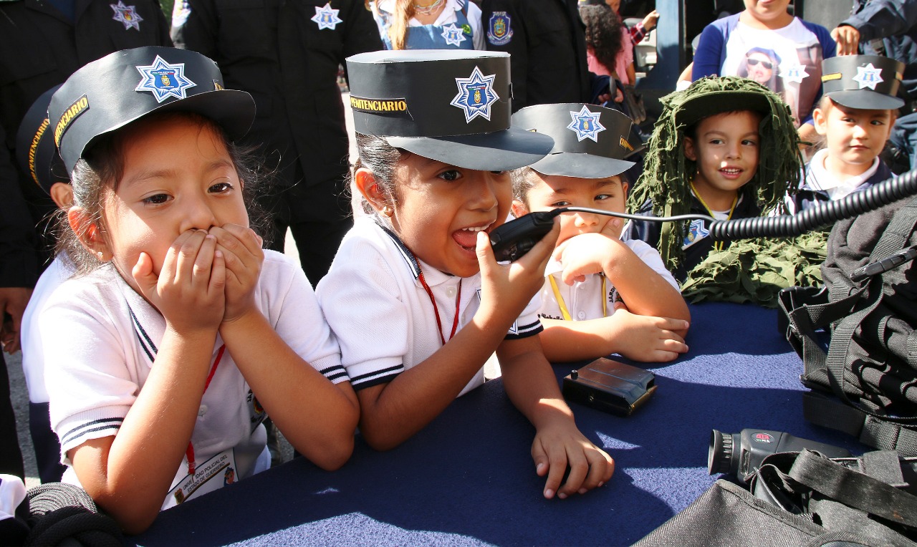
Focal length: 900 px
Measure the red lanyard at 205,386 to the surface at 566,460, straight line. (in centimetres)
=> about 38cm
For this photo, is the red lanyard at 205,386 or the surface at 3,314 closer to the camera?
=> the red lanyard at 205,386
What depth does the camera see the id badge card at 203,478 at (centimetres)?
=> about 96cm
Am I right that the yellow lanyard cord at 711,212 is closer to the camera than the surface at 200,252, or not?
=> no
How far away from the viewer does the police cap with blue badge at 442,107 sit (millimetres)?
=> about 958mm
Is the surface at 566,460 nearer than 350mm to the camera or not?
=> no
